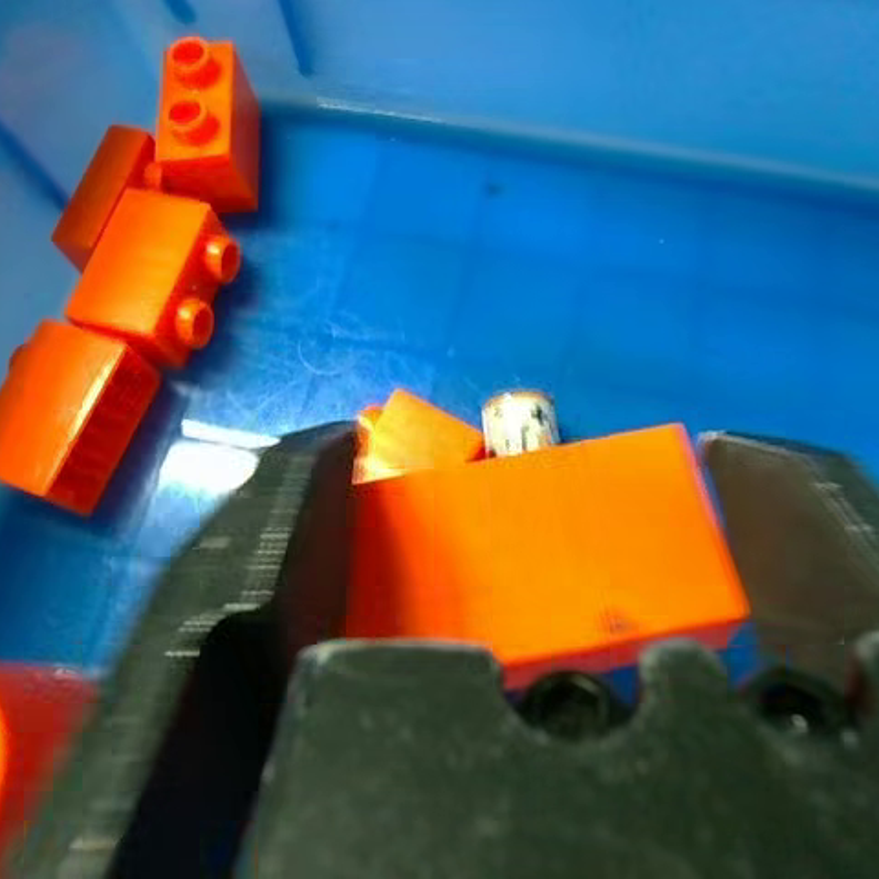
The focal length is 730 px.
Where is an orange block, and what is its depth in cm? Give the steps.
Position in the image: (539, 542)
Opposite edges: (351, 598), (721, 530)
Apparent size = sqrt((721 - 351)**2 + (598 - 530)**2) = 376 px
Physical size ~ 5.0 cm
Distance = focal length * physical size / apparent size = 730 * 5.0 / 376 = 9.7 cm
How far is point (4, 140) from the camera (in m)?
0.130
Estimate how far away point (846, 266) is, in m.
0.154
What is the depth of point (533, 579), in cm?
9.5
